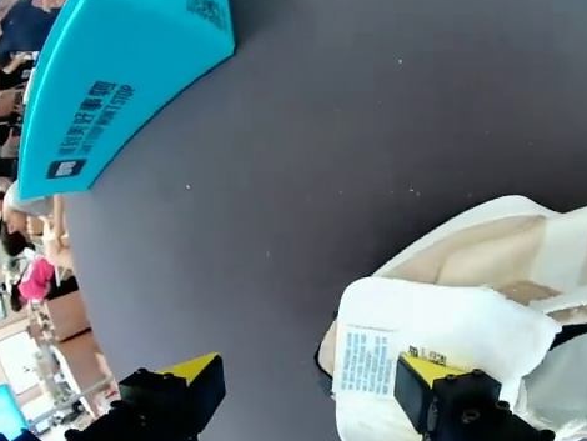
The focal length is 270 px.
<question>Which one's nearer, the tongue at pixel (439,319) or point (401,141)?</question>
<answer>tongue at pixel (439,319)</answer>
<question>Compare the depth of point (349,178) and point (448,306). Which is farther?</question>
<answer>point (349,178)</answer>
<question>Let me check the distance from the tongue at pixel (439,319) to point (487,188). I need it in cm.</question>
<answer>9.0</answer>
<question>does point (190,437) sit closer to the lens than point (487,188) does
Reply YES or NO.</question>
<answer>YES.</answer>
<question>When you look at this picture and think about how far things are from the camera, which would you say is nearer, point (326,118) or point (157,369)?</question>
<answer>point (326,118)</answer>
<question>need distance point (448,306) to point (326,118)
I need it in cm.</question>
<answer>13.2</answer>
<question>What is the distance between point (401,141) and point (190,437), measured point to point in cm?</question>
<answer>17.4</answer>
